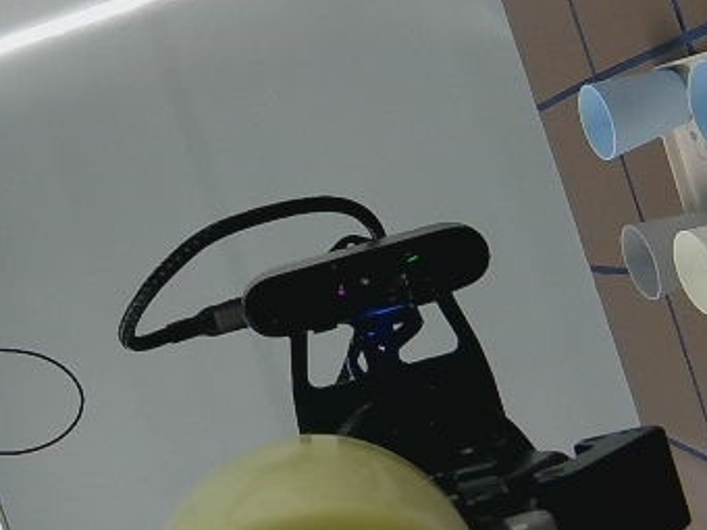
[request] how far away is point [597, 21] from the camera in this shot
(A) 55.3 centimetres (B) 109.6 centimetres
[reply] B
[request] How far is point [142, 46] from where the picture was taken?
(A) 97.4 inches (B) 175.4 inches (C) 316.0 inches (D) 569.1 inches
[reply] A
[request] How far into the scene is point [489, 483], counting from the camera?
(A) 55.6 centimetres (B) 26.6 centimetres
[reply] B
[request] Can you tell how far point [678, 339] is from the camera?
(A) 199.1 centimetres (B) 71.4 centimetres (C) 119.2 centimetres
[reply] C
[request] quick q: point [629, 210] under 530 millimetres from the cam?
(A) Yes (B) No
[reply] B
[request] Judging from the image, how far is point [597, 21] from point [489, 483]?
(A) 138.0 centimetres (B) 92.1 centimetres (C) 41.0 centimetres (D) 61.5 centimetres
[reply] B
